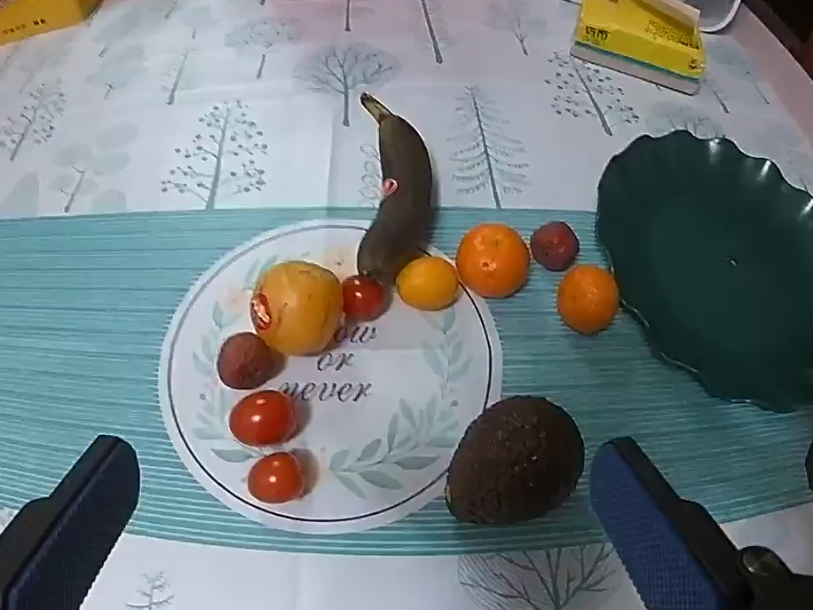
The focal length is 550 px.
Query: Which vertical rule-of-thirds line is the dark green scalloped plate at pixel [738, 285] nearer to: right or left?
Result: right
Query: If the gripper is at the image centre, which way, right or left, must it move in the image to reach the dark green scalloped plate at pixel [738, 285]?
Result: right
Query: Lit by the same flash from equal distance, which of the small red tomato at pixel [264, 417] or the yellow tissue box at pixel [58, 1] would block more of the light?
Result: the yellow tissue box
